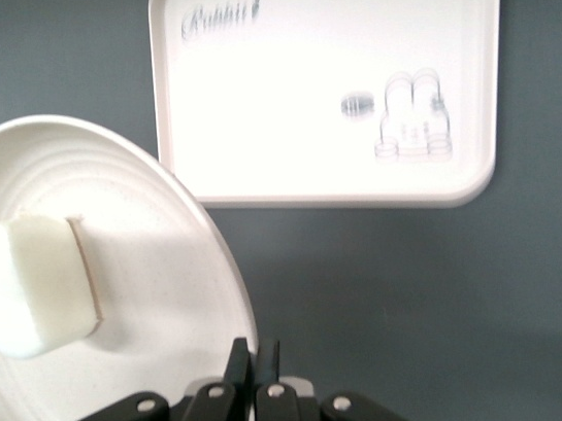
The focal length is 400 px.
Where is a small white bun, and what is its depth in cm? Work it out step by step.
Position in the image: (31, 294)
Opposite edges: (12, 220), (47, 351)
Apparent span = √((47 - 12)² + (351 - 220)²) = 136 px
True span ≈ 5.8 cm
Distance = focal length · true span / apparent span = 400 · 5.8 / 136 = 17.1 cm
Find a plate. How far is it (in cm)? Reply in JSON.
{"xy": [169, 286], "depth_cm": 18.6}
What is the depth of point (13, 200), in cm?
19.6
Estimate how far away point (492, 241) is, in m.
0.306
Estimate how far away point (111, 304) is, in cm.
19.7
